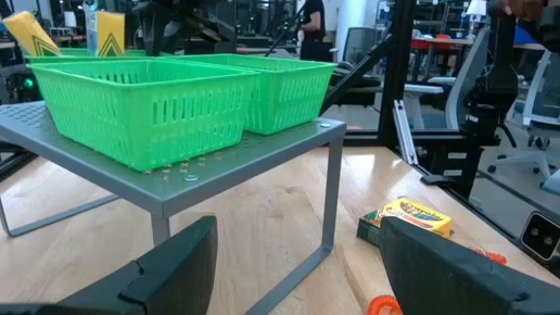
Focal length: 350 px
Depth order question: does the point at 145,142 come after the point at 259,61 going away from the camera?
Nope

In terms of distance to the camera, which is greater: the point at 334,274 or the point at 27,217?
point at 27,217

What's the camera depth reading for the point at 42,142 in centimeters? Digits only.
26.5

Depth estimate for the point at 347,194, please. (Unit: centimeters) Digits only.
56.2

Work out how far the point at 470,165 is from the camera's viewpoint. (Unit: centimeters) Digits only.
84.6

